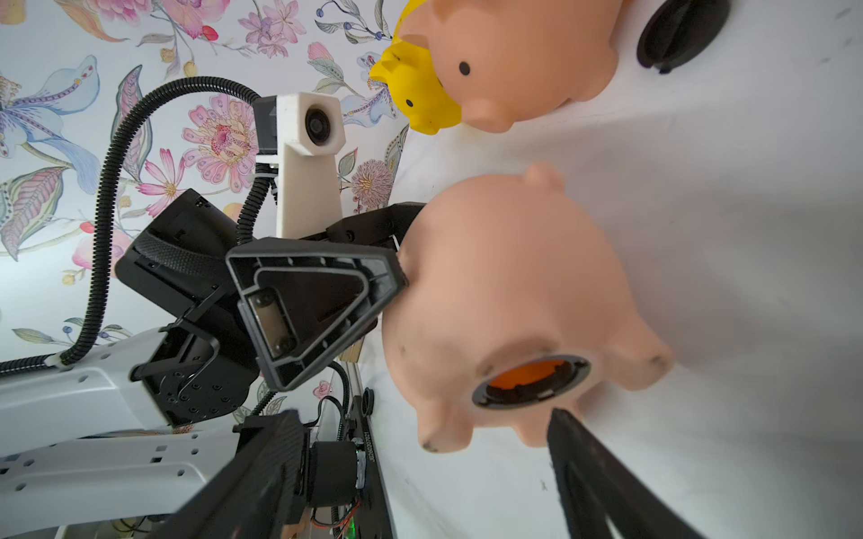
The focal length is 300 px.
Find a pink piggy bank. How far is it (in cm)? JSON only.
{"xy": [519, 55], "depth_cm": 14.4}
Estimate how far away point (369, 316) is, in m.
0.116
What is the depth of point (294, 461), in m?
0.092
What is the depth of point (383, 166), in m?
0.624
